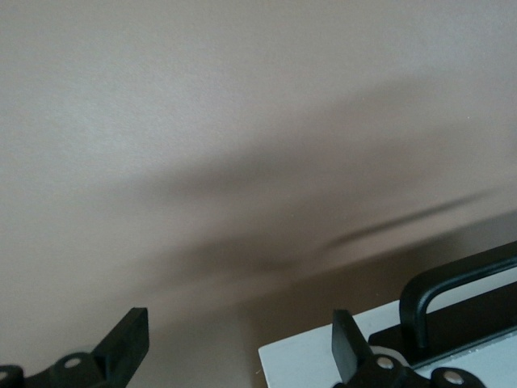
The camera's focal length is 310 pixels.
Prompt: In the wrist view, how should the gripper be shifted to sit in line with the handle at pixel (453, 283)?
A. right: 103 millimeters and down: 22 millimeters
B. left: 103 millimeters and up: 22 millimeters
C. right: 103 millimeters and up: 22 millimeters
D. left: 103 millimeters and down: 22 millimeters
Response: C. right: 103 millimeters and up: 22 millimeters

